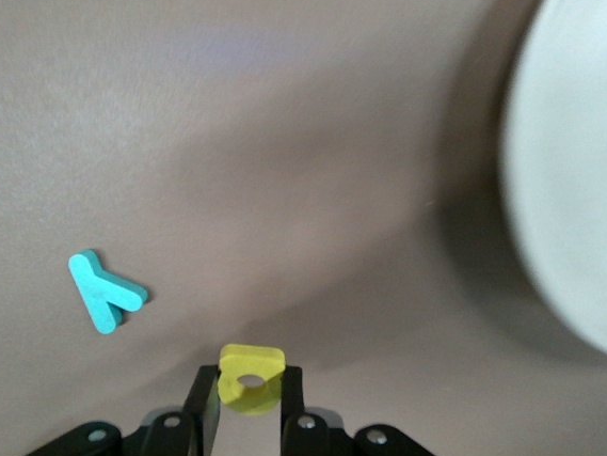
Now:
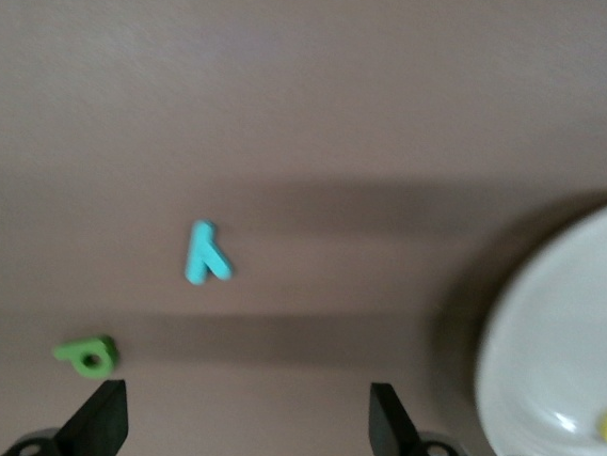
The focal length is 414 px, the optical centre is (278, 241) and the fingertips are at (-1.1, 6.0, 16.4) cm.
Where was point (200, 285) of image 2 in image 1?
[118, 332]
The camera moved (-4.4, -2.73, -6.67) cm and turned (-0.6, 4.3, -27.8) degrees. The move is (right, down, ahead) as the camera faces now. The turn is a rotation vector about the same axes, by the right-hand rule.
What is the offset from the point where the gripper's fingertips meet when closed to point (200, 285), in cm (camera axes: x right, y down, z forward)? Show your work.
Same point in image 1: (118, 332)
Lens distortion: small
With the camera's turn undone = (118, 332) rotated by (0.6, -4.3, 27.8) degrees = (58, 235)
Parallax in x = 58 - 200 = -142 px
Pixels from centre = 58 - 278 = -220 px
Depth = (focal length · move right - pixels from centre · move ahead) / parallax = (414 · (-4.4) - (-220) · (-6.67)) / (-142) = (-1821.6 - 1467.4) / (-142) = -3289 / (-142) = 23.2 cm
Right of the camera = (x - centre x) · depth / focal length = (200 - 278) · 23.2 / 414 = -4.4 cm
Down from the camera = (y - centre y) · depth / focal length = (285 - 241) · 23.2 / 414 = 2.5 cm
Offset = (right, down, depth) - fingertips = (-4.4, 2.5, 23.2) - (-1.1, 6.0, 16.4) = (-3.3, -3.5, 6.8) cm
Is that point where the fingertips would close? no
